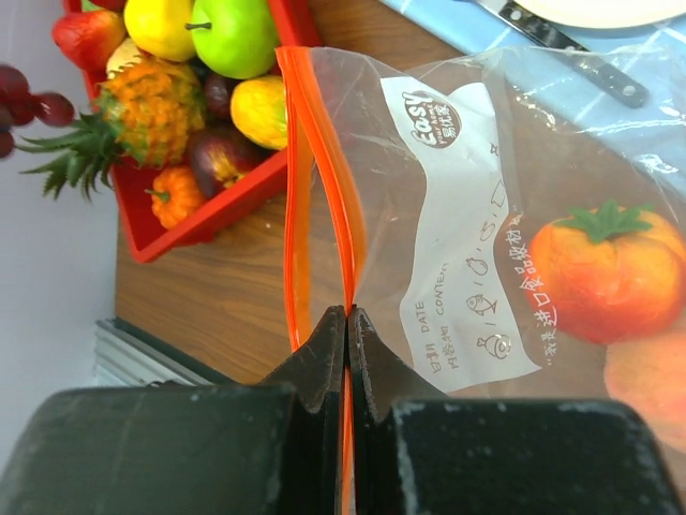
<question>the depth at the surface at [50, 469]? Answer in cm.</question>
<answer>2.9 centimeters</answer>
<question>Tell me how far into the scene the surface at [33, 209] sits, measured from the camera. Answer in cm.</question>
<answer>55.5 centimeters</answer>
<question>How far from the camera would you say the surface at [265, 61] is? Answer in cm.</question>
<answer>35.0 centimeters</answer>
